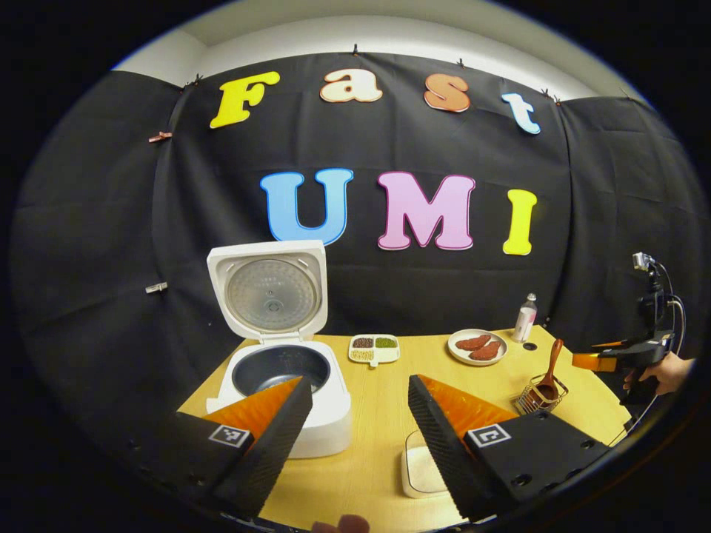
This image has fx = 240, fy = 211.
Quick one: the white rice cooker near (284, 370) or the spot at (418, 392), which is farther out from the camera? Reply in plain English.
Probably the white rice cooker near (284, 370).
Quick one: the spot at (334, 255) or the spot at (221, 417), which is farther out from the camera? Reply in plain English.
Probably the spot at (334, 255).
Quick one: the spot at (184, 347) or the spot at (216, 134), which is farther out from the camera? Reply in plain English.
Probably the spot at (184, 347).
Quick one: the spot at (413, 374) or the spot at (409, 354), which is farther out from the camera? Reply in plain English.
Probably the spot at (409, 354).
